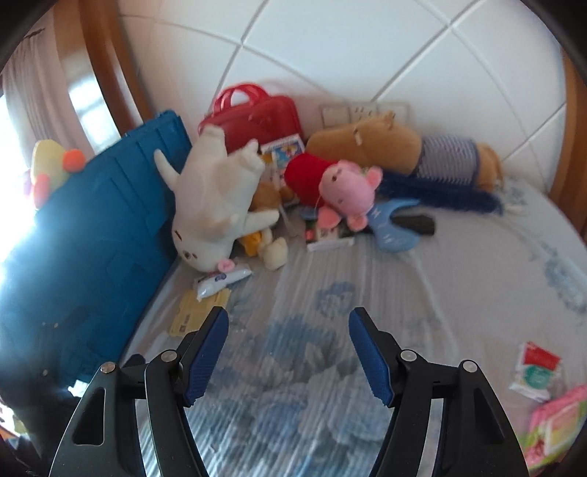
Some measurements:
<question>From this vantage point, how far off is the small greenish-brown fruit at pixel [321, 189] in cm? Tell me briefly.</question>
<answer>The camera can't see the small greenish-brown fruit from here.</answer>
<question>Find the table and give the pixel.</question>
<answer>[459, 264]</answer>
